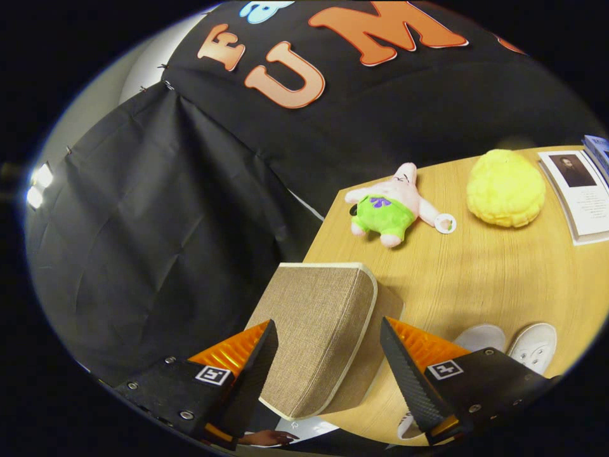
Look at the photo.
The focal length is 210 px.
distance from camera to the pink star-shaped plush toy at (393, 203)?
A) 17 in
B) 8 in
A
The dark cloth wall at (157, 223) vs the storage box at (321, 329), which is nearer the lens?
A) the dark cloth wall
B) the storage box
B
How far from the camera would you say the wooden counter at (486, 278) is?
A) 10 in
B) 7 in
A
